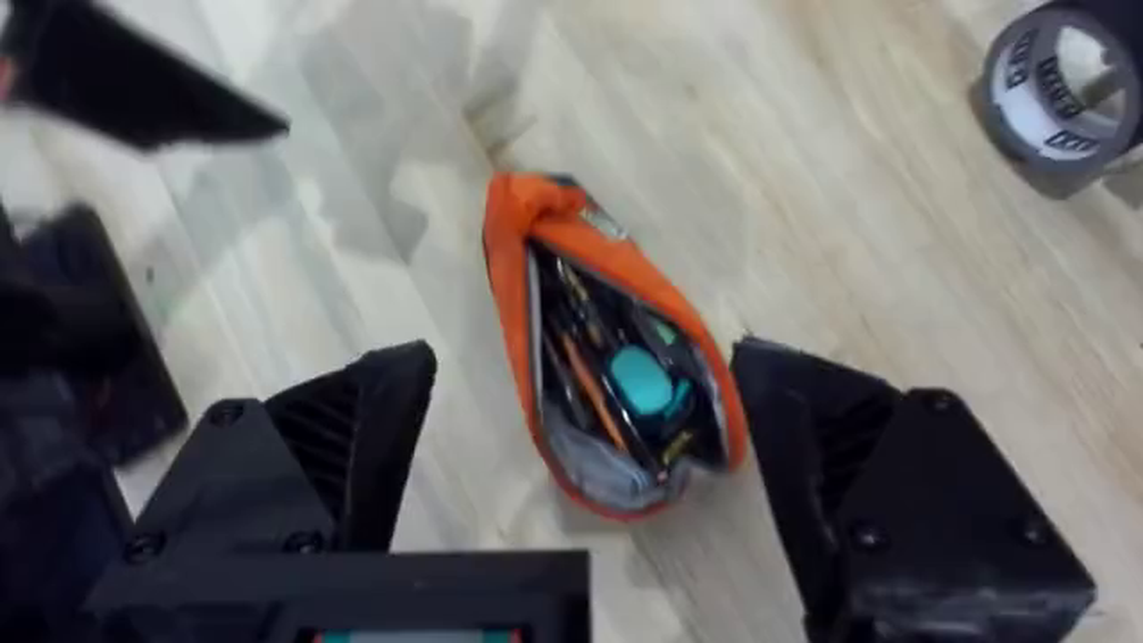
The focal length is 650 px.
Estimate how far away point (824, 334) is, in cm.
42.2
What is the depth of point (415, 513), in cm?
44.7
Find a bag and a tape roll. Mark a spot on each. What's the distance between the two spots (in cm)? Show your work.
Bag: at (625, 383), depth ≈ 39.7 cm
Tape roll: at (1061, 134), depth ≈ 38.9 cm
Offset in the image plane ≈ 30.0 cm
Depth offset = 39.7 - 38.9 = 0.8 cm
Total distance = sqrt(offset in the image plane^2 + depth offset^2) = sqrt(30.0^2 + 0.8^2) = 30.0 cm
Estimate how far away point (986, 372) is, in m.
0.404
